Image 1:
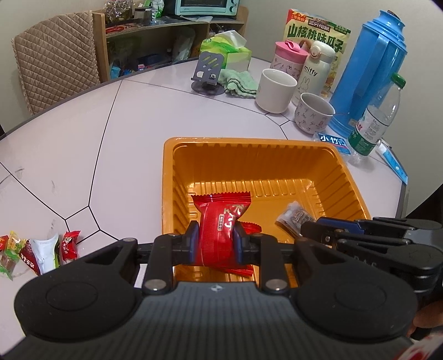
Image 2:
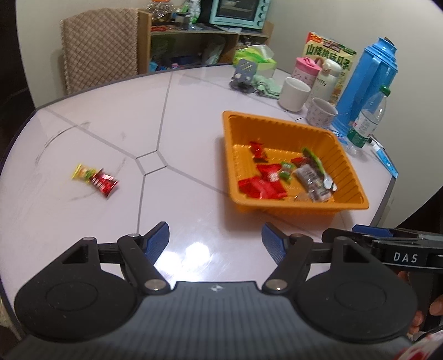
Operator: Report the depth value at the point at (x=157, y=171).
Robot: 363 mm
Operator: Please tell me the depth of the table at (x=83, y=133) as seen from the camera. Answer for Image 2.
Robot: 391 mm
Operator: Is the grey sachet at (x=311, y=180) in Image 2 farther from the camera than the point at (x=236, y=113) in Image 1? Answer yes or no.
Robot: no
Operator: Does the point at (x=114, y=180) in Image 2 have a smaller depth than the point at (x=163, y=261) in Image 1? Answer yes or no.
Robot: no
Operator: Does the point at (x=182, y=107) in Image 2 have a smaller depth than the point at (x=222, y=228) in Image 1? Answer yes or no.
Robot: no
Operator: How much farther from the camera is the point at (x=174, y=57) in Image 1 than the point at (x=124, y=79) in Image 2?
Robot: 615 mm
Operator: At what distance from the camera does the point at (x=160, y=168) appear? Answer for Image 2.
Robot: 370 mm
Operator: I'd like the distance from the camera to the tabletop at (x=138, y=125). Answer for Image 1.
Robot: 380 mm
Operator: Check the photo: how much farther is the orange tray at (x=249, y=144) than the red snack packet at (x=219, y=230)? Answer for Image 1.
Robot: 138 mm
